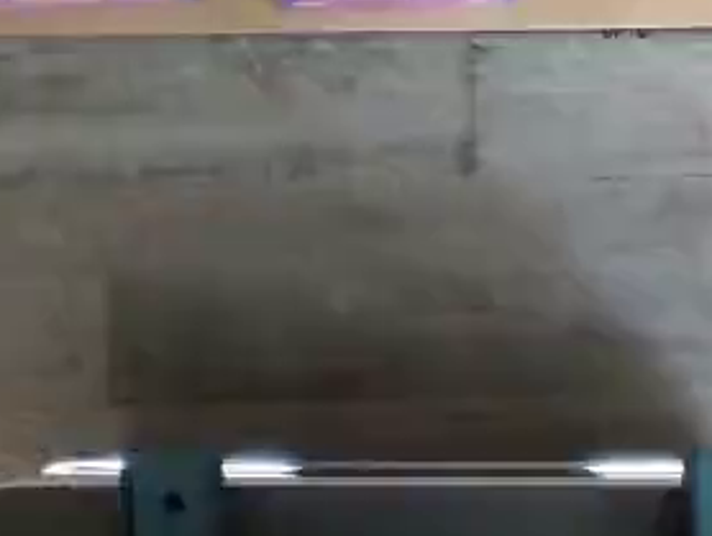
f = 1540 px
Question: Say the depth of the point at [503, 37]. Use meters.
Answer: around 1.001 meters

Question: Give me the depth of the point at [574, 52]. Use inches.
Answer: around 39.4 inches

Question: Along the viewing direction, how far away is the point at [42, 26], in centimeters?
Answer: around 94.5 centimeters

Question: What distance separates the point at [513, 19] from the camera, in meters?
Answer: around 0.933 meters

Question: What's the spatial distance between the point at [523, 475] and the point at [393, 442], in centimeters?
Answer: around 31.2 centimeters

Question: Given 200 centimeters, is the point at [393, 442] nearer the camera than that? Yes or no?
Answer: yes

